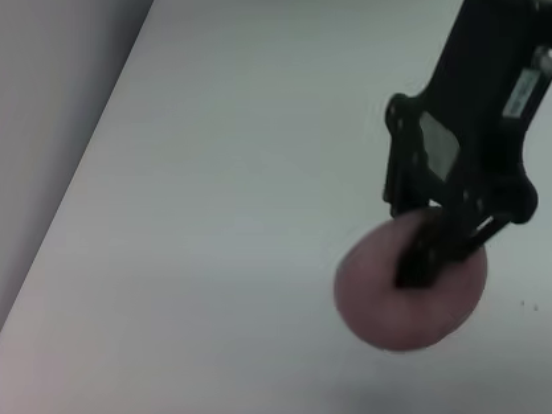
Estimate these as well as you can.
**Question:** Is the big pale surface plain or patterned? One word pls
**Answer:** Plain

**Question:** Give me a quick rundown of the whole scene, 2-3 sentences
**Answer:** A dark gripper comes in from the upper right, with a pink rounded object at its tip. Behind it is a mostly empty pale surface, with a darker grey band along the left side. The image is a bit blurry and there are a couple of tiny dark specks near the right edge.

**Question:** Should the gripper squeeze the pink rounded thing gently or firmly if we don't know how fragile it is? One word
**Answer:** Gently

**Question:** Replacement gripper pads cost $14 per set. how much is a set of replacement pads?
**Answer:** A set of replacement pads costs $14.

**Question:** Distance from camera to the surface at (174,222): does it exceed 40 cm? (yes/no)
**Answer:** yes

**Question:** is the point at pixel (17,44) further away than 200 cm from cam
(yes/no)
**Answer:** no

